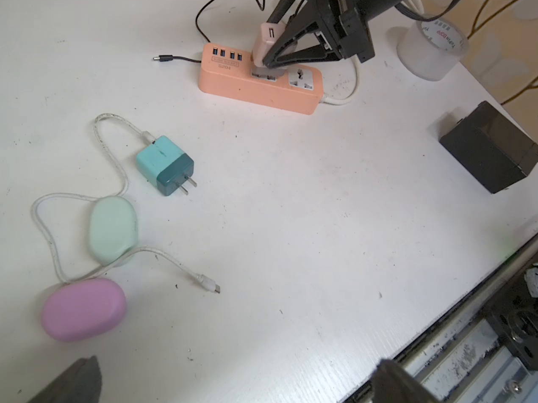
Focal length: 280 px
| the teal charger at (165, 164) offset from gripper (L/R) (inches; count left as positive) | +2.7 |
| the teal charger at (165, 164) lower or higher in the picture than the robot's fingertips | higher |
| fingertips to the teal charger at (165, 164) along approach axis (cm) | 20.6 |
